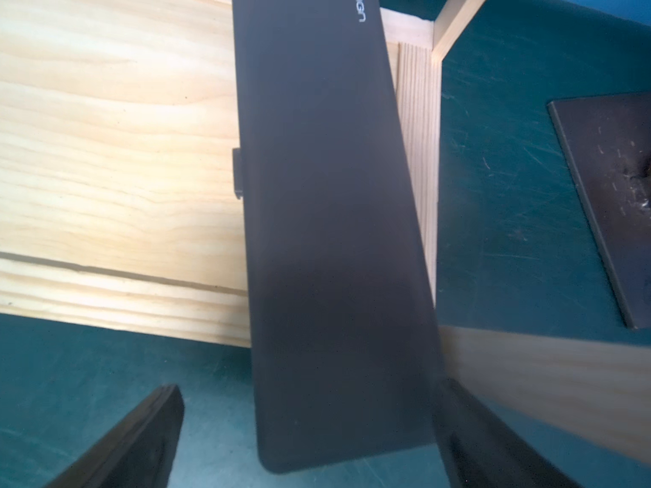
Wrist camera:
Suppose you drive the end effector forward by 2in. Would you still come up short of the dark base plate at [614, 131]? yes
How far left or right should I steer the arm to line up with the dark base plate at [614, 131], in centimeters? 22.0cm right
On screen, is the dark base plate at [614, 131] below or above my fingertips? above
